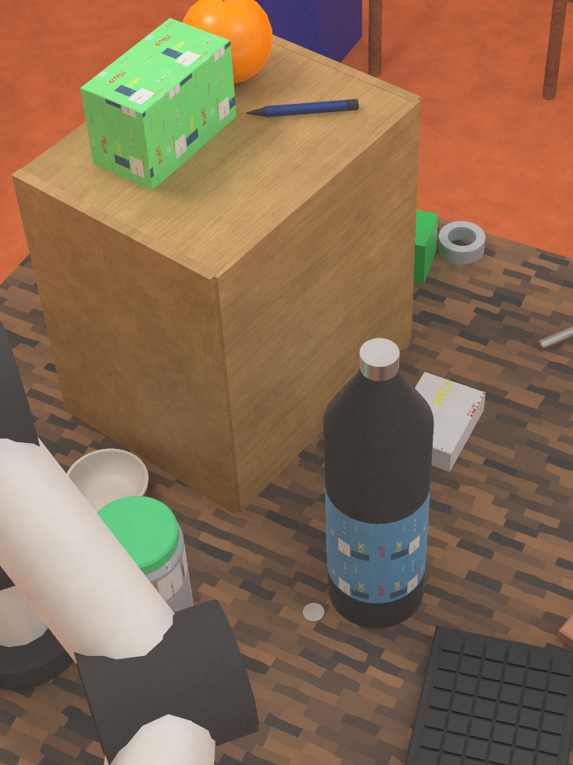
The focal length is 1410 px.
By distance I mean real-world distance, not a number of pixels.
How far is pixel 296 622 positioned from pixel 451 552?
0.534ft

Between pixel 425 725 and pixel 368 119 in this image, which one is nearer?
pixel 425 725

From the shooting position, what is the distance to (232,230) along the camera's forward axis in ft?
3.836

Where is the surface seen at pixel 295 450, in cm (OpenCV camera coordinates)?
(0.8, 6.7, 139.5)

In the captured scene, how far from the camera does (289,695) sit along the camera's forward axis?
122.2cm

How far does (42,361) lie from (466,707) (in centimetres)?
59.7

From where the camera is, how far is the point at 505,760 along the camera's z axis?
3.789 ft

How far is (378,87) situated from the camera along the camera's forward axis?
129.5cm

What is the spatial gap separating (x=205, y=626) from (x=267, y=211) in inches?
16.74

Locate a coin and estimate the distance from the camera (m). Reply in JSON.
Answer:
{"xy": [313, 612], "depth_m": 1.277}

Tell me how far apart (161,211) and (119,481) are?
316 mm

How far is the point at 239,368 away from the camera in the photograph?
1.228m

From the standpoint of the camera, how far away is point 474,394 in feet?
4.633

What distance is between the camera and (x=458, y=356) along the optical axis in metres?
1.487

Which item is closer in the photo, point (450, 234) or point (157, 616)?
point (157, 616)

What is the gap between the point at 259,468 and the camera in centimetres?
134.7

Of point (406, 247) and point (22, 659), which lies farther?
point (406, 247)

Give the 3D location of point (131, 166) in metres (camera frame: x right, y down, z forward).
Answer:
(-0.132, -0.184, 1.203)

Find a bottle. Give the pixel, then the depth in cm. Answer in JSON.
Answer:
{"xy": [377, 491], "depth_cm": 111.9}
